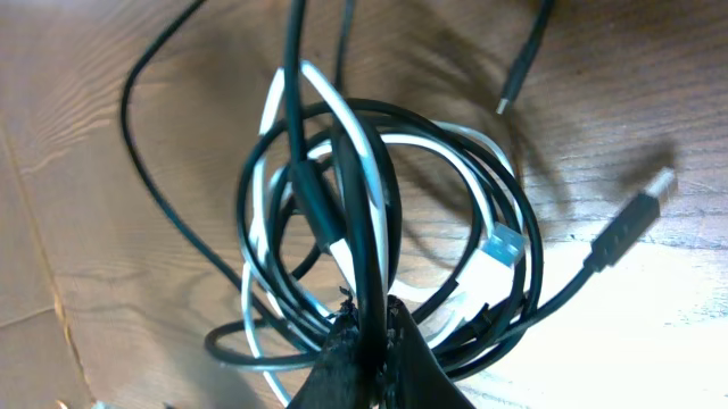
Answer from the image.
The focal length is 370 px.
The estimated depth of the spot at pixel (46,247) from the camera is 67 centimetres.
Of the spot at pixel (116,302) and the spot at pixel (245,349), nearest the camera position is the spot at pixel (245,349).
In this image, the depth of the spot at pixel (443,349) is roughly 15 centimetres.
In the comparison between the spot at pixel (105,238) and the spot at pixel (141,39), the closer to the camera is the spot at pixel (141,39).
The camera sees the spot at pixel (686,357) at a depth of 15 centimetres.
